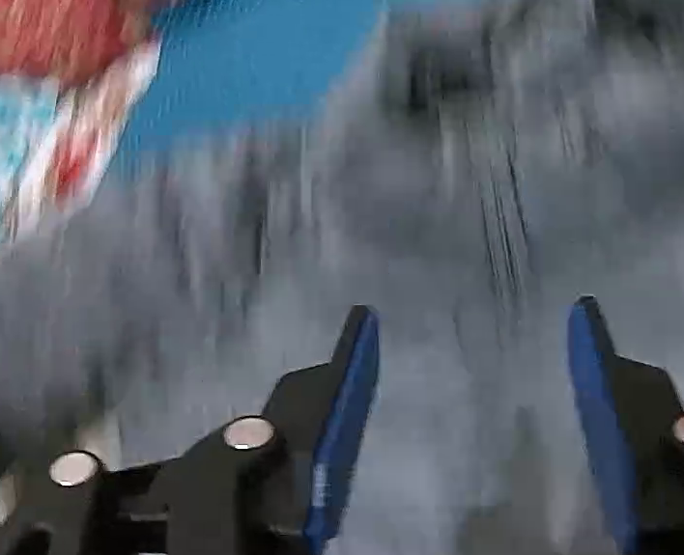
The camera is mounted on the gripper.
Tell me which of the surface at (144,93) and the surface at (655,307) sits nearer to the lens.
The surface at (655,307).
how far is it the surface at (0,31) to the surface at (655,307)
I need it in cm.
Roughly 89.3cm.
Tell me the distance from the viewpoint to the surface at (215,7). I need it in cm.
Roughly 55.4cm.
Report the depth value at the surface at (355,389). I need it in cm.
Roughly 9.9cm.
From where this photo was taken, how far away is the surface at (0,31)? I need it in cm.
Roughly 71.4cm.
Find the distance between the surface at (342,62) and the camera. I need it in cm.
Roughly 38.6cm.
